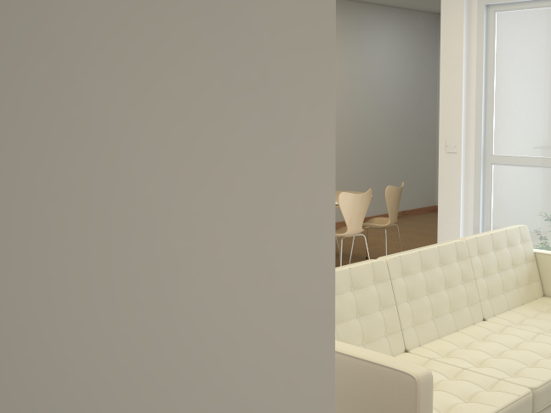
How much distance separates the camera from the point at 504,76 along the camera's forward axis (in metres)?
6.71

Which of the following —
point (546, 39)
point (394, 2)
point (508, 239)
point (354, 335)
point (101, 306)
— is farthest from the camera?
point (394, 2)

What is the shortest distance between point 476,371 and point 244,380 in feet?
11.9

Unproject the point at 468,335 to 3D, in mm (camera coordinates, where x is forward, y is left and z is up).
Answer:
(4209, -1083, -724)

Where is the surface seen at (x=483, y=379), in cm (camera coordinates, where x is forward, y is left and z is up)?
(355, -99, -82)

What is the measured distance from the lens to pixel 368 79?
423 inches

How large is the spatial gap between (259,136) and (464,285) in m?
4.37

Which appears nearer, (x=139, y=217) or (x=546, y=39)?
(x=139, y=217)

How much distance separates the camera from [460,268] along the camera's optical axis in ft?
14.5

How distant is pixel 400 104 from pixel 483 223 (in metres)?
4.63

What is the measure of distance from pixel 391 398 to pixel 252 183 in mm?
2798

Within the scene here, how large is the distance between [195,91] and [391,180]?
11274 millimetres

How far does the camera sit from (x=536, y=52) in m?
6.45

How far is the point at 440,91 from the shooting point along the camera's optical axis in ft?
23.1

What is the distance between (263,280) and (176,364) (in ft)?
0.12

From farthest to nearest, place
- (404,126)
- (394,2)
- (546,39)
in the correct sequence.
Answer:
(404,126), (394,2), (546,39)

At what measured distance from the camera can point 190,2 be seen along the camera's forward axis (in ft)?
0.67

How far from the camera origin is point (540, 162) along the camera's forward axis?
257 inches

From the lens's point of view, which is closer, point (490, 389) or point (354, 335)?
point (490, 389)

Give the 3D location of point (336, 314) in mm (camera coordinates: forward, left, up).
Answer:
(3646, -294, -522)

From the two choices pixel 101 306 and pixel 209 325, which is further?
pixel 209 325

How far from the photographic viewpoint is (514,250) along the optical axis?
487cm

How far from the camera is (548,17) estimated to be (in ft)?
20.8
